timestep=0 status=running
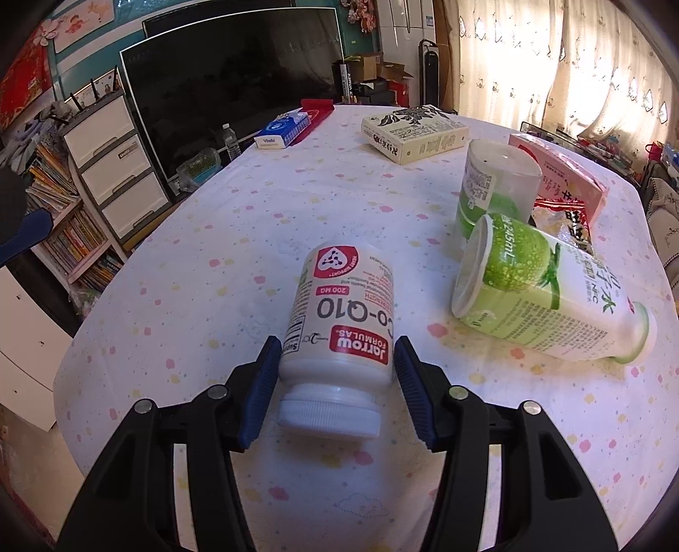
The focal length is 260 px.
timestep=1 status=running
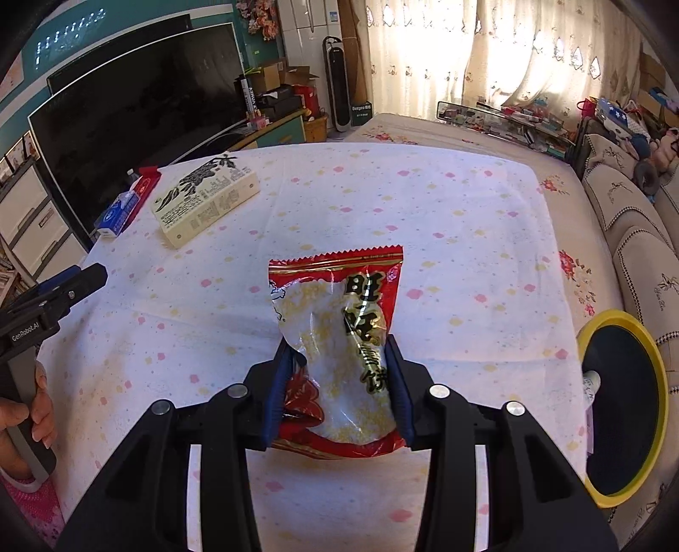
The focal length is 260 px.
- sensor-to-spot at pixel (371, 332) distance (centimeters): 11
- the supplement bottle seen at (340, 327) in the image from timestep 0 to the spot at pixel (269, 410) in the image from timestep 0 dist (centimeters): 7
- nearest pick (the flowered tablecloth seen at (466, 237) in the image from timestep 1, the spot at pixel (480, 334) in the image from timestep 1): spot at pixel (480, 334) in the image from timestep 1
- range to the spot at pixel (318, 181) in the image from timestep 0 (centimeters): 25
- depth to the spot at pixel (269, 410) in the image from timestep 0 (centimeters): 12
